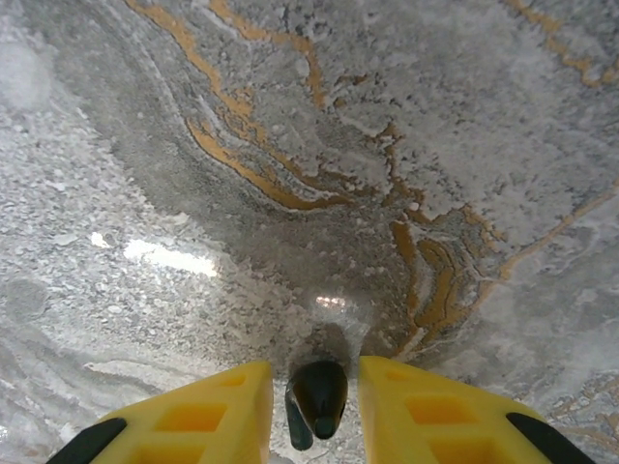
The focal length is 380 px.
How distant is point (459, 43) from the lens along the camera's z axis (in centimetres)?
6.1

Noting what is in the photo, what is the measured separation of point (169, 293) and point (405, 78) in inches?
2.72

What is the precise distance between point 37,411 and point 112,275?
6.3 cm

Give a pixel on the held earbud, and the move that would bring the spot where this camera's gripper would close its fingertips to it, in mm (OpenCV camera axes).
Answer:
(316,395), offset (0, 1, -9)

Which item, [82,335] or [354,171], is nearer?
[354,171]

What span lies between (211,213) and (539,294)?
0.233 ft

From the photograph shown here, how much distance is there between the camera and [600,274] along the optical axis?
0.248ft

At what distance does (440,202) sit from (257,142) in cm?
3.7

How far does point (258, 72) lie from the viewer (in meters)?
0.066

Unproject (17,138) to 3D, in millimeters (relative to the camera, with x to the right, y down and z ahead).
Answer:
(-60, -19, 77)

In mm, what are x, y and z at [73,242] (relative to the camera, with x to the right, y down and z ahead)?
(-55, 2, 86)

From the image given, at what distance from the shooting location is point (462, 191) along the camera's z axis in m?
0.071

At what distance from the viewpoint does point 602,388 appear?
0.087m

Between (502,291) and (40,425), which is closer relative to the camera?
(502,291)

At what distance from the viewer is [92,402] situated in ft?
0.360

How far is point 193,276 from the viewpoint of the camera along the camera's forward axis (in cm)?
8.7

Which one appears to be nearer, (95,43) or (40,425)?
(95,43)

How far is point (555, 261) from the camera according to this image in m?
0.075
